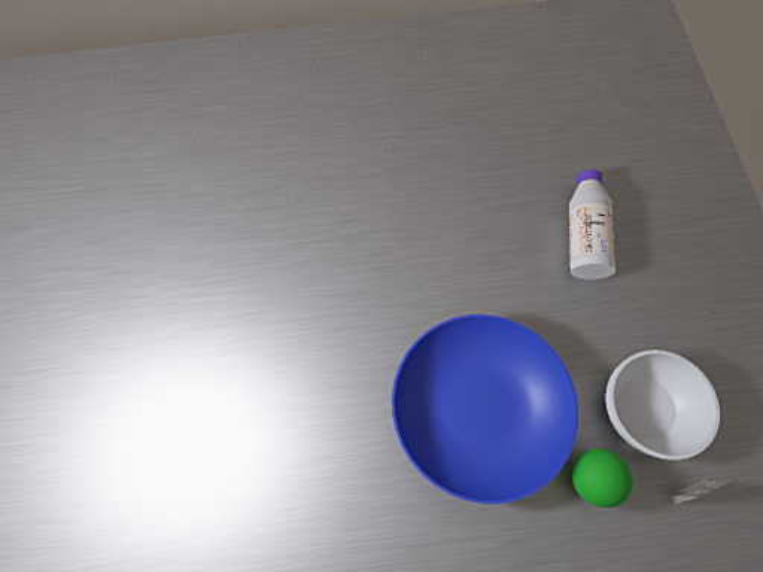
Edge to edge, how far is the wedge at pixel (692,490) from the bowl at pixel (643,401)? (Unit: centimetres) Roughly 3.2 centimeters
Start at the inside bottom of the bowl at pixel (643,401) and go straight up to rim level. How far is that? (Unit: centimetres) Roughly 4.0 centimeters
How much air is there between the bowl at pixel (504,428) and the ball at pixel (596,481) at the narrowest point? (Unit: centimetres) Roughly 1.7 centimeters
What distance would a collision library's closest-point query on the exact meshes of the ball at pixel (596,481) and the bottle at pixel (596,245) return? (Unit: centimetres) Roughly 19.7 centimeters
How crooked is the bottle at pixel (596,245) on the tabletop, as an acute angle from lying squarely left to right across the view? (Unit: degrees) Roughly 84 deg
